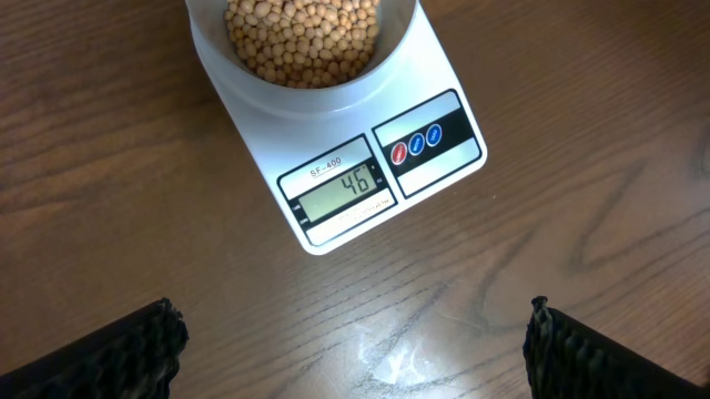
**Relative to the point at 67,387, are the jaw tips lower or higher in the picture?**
Higher.

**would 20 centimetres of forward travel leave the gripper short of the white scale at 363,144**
No.

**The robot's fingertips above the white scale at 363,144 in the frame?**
No.

